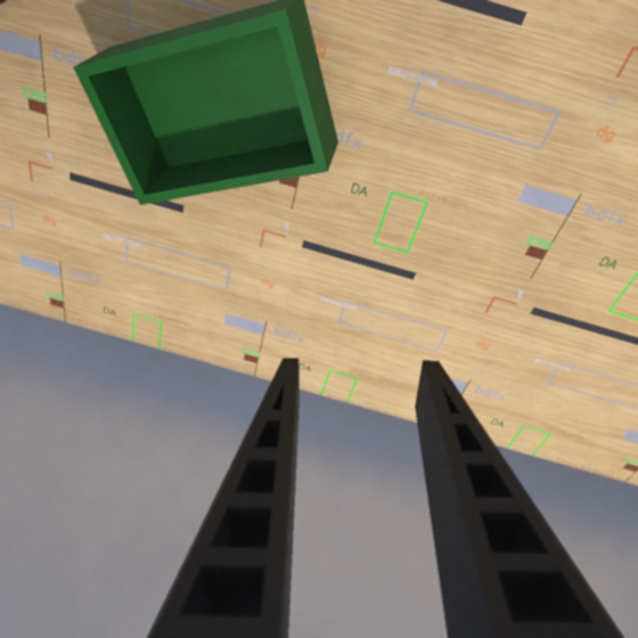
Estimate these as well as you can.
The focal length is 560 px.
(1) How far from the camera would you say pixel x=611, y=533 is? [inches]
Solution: Its depth is about 26.4 in.
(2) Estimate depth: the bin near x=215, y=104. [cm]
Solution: That's 44.4 cm.
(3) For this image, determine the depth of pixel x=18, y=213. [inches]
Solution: I'd estimate 21.5 in.
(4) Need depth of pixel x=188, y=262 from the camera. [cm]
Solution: The camera is 55.0 cm from pixel x=188, y=262.
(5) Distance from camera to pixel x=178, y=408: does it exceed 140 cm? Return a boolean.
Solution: False
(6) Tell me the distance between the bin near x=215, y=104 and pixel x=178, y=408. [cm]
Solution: They're about 36.2 cm apart.
